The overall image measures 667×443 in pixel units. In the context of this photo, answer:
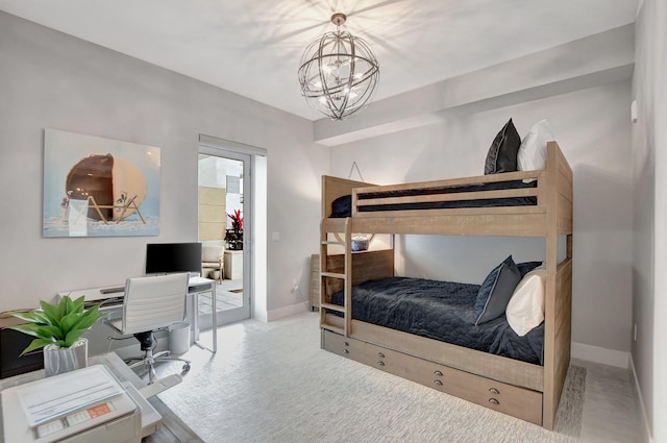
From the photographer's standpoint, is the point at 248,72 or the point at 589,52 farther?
the point at 248,72

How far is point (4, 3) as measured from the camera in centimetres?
238

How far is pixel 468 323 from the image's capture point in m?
2.38

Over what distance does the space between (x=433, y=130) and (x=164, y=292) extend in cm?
341

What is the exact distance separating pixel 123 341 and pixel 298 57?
314 centimetres

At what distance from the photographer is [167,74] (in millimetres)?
3334

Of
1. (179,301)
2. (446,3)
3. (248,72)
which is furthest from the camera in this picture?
(248,72)

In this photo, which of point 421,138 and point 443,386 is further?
point 421,138

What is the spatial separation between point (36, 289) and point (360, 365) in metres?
2.71

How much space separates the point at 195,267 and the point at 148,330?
2.75 ft

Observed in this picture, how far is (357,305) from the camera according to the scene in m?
3.08

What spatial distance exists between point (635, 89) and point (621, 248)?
1306 mm

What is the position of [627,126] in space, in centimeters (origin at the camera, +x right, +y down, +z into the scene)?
(255, -82, 283)

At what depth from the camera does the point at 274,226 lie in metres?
4.33

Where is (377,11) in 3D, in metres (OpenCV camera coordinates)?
(0.32, -1.53, 2.39)

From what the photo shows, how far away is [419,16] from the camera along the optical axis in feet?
8.00

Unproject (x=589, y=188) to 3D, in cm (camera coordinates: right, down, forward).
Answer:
(234, -30, 299)

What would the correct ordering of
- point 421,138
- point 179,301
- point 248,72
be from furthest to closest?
point 421,138, point 248,72, point 179,301

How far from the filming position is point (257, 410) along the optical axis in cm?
224

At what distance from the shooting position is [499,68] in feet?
10.3

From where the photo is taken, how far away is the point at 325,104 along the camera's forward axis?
2875 millimetres

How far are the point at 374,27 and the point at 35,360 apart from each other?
3.58 metres

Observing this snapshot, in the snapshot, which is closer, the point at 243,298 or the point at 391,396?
the point at 391,396
